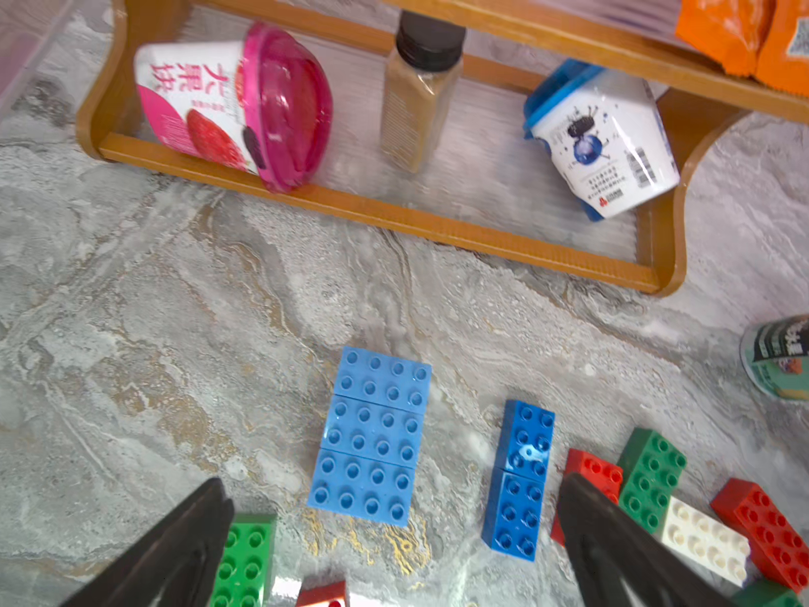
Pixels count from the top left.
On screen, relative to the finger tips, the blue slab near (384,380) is higher.
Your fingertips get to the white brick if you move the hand 21.8 cm right, 16.7 cm down and 8.6 cm forward.
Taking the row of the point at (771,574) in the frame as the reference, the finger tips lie above it.
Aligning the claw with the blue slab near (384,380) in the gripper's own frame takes 0.8 cm left and 6.3 cm down.
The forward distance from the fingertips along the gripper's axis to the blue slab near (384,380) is 12.1 cm.
